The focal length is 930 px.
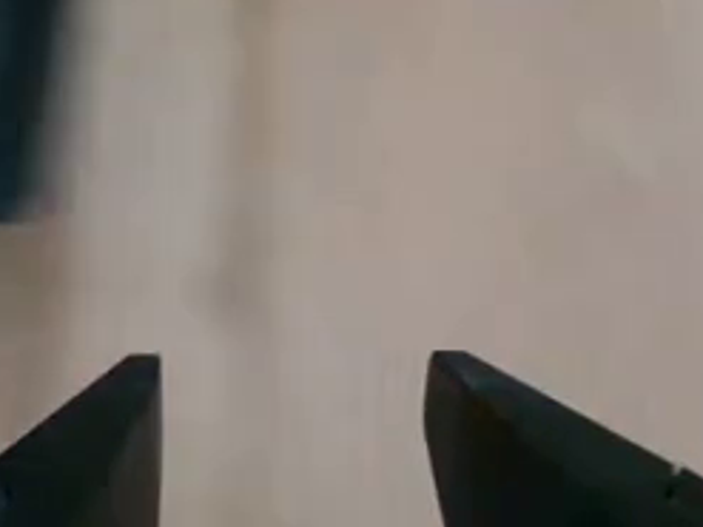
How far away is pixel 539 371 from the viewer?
247mm

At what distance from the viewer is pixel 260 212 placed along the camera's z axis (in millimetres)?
236

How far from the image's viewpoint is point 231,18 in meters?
0.248

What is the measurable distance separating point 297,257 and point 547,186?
0.243 feet

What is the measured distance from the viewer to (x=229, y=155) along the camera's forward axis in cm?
23.8

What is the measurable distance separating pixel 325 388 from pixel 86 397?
145mm

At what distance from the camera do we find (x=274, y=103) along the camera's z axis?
0.245 m

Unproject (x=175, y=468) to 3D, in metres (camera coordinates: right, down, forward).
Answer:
(-0.042, 0.048, 0.215)

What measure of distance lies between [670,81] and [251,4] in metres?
0.124

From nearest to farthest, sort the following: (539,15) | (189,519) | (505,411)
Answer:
(505,411)
(189,519)
(539,15)

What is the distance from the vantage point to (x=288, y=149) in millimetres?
243

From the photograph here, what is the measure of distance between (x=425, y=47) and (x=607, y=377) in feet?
0.331

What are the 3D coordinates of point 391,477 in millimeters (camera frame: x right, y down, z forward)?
(9, 52, 229)

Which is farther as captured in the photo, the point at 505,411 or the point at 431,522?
the point at 431,522

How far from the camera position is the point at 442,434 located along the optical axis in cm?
10.2

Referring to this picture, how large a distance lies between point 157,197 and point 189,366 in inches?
1.71

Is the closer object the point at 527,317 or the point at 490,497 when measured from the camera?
the point at 490,497

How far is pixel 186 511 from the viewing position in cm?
21.3

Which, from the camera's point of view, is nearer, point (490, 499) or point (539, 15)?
point (490, 499)

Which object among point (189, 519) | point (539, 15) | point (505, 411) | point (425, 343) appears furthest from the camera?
point (539, 15)

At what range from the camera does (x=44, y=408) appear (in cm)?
20.9

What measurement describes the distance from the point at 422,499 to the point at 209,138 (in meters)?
0.105

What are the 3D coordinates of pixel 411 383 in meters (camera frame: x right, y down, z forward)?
(0.014, 0.030, 0.237)
